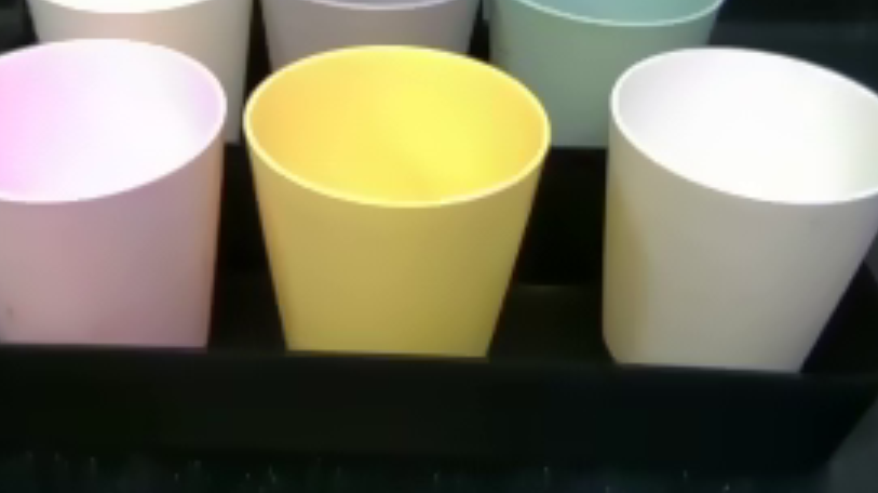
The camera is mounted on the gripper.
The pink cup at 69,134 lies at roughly twenty-eight centimetres from the camera.
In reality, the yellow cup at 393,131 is six centimetres wide.
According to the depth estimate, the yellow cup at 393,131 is twenty-nine centimetres from the camera.
